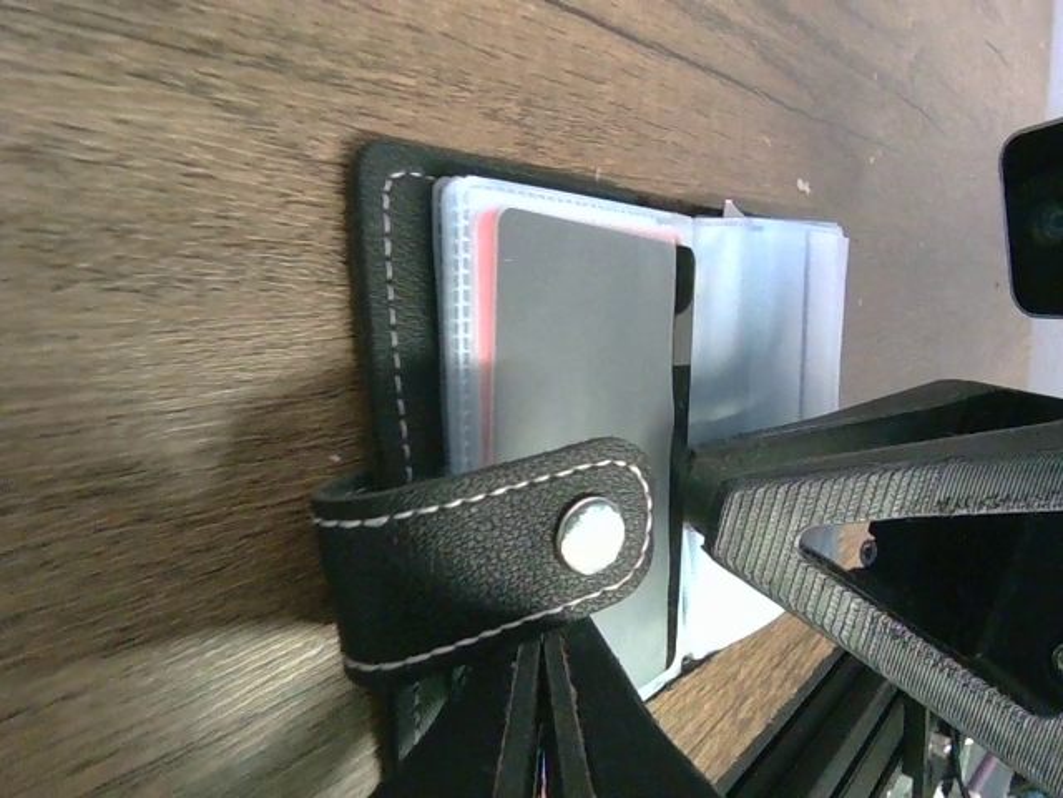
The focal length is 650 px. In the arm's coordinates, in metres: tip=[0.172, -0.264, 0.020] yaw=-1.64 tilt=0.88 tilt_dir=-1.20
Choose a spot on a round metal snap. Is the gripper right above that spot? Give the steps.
Round metal snap: pixel (593, 534)
Spot straight below the gripper: (479, 616)
Gap right in the image ≈ -0.004 m
Gap up in the image ≈ 0.020 m
Image right, in the arm's axes = (cos(yaw), sin(yaw)) = (cos(-1.64), sin(-1.64)) = (-0.069, -0.998)
Image up, in the arm's axes = (-sin(yaw), cos(yaw)) = (0.998, -0.069)
Move = gap right × image right + gap up × image up = -0.004 × (-0.069, -0.998) + 0.020 × (0.998, -0.069) = (0.020, 0.003) m
Goal = tip + move = (0.172, -0.264) + (0.020, 0.003) = (0.192, -0.261) m
Distance to move = √(0.020² + 0.003²) = 0.02022 m
Lined up (within 0.02 m)? 0.02022 ≥ 0.02, so no
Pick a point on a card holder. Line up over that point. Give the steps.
Card holder: pixel (379, 333)
Spot straight below the gripper: (479, 616)
Gap right in the image ≈ -0.019 m
Gap up in the image ≈ 0.046 m
Image right, in the arm's axes = (cos(yaw), sin(yaw)) = (cos(-1.64), sin(-1.64)) = (-0.069, -0.998)
Image up, in the arm's axes = (-sin(yaw), cos(yaw)) = (0.998, -0.069)
Move = gap right × image right + gap up × image up = -0.019 × (-0.069, -0.998) + 0.046 × (0.998, -0.069) = (0.047, 0.016) m
Goal = tip + move = (0.172, -0.264) + (0.047, 0.016) = (0.219, -0.248) m
Distance to move = √(0.047² + 0.016²) = 0.050 m
Already lined up (within 0.02 m)? 0.050 ≥ 0.02, so no
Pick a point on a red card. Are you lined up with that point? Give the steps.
Red card: pixel (482, 333)
Spot straight below the gripper: (479, 616)
Gap right in the image ≈ -0.005 m
Gap up in the image ≈ 0.045 m
Image right, in the arm's axes = (cos(yaw), sin(yaw)) = (cos(-1.64), sin(-1.64)) = (-0.069, -0.998)
Image up, in the arm's axes = (-sin(yaw), cos(yaw)) = (0.998, -0.069)
Move = gap right × image right + gap up × image up = -0.005 × (-0.069, -0.998) + 0.045 × (0.998, -0.069) = (0.045, 0.002) m
Goal = tip + move = (0.172, -0.264) + (0.045, 0.002) = (0.217, -0.262) m
Distance to move = √(0.045² + 0.002²) = 0.045 m
Lined up (within 0.02 m)? 0.045 ≥ 0.02, so no
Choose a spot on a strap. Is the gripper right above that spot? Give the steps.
Strap: pixel (482, 559)
Spot straight below the gripper: (479, 616)
Gap right in the image ≈ -0.018 m
Gap up in the image ≈ 0.020 m
Image right, in the arm's axes = (cos(yaw), sin(yaw)) = (cos(-1.64), sin(-1.64)) = (-0.069, -0.998)
Image up, in the arm's axes = (-sin(yaw), cos(yaw)) = (0.998, -0.069)
Move = gap right × image right + gap up × image up = -0.018 × (-0.069, -0.998) + 0.020 × (0.998, -0.069) = (0.021, 0.017) m
Goal = tip + move = (0.172, -0.264) + (0.021, 0.017) = (0.193, -0.247) m
Distance to move = √(0.021² + 0.017²) = 0.027 m
Lined up (within 0.02 m)? 0.027 ≥ 0.02, so no
